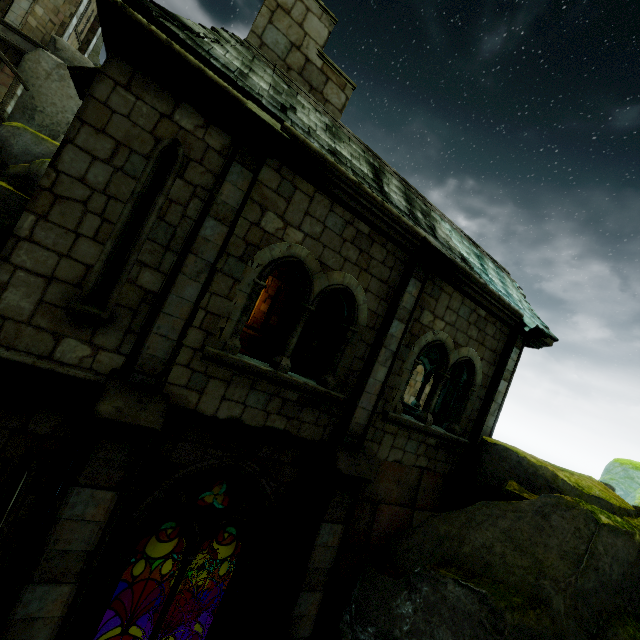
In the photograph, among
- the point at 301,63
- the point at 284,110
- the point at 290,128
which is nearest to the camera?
the point at 290,128

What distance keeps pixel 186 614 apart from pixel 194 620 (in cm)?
23

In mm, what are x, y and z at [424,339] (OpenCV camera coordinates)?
(2213, 413, 6777)

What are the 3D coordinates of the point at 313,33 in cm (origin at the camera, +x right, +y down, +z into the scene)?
(-13, -577, 644)

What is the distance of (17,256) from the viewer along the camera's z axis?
12.2 ft

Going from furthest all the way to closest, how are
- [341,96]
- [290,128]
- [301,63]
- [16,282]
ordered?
[341,96] → [301,63] → [290,128] → [16,282]

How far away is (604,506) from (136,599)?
33.4ft

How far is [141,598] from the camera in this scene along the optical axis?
7344mm

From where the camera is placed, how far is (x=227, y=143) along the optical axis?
4.64 m

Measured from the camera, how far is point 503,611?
434 centimetres

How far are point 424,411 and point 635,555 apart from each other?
12.0 feet

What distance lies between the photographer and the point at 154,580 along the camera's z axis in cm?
792

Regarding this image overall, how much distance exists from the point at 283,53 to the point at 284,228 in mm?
3912

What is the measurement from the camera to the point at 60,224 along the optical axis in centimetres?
388

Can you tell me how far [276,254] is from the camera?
504cm

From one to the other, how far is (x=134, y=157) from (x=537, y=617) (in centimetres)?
810

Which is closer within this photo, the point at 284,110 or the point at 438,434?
the point at 284,110

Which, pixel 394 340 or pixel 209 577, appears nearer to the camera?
pixel 394 340

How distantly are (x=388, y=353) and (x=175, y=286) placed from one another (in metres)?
3.91

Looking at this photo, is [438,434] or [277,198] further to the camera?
[438,434]

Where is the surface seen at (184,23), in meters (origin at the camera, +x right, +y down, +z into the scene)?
(-1.88, -4.12, 4.45)

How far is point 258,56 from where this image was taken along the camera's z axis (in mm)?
5691

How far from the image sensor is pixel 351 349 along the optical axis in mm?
5926
